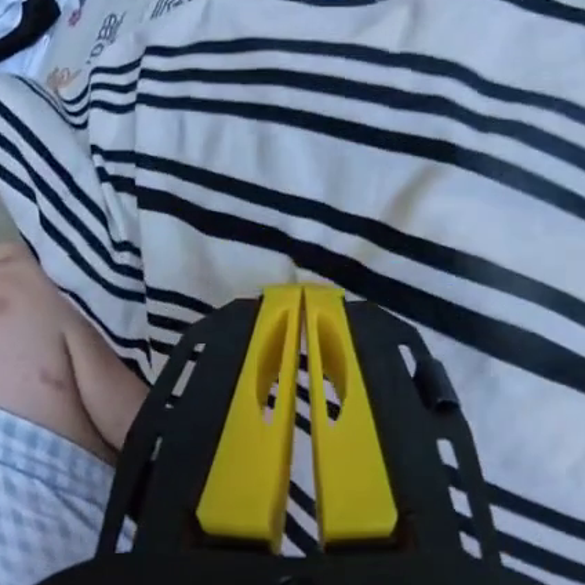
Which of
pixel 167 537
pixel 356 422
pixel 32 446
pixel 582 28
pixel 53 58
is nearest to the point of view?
pixel 167 537

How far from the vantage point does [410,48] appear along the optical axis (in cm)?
16.1

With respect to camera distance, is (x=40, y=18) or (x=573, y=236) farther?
(x=40, y=18)

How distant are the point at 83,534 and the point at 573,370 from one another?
1.160ft

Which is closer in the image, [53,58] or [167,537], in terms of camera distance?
[167,537]

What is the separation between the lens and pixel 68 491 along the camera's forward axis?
0.862 ft

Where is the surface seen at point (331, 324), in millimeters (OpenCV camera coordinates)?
(11, 9, 104)

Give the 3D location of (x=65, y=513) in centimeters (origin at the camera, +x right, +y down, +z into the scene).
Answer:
(-18.6, 17.9, 25.2)

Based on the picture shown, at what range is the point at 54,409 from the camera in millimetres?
289

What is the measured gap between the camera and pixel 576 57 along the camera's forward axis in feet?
0.41

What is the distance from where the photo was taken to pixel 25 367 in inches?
11.19

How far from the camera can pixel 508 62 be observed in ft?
0.46

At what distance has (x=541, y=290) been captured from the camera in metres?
0.13

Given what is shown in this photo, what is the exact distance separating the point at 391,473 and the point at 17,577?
33.9 cm

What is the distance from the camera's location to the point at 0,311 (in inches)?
11.41

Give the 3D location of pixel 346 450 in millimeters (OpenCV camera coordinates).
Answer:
(11, 30, 71)

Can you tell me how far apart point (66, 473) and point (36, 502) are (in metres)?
0.04

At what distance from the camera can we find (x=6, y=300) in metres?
0.30

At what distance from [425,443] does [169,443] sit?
51 mm

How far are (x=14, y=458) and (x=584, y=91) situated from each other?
430 mm

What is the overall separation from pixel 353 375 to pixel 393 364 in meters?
0.01

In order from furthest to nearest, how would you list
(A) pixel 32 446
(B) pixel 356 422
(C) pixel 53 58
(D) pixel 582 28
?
1. (C) pixel 53 58
2. (A) pixel 32 446
3. (D) pixel 582 28
4. (B) pixel 356 422

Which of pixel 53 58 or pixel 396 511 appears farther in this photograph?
pixel 53 58
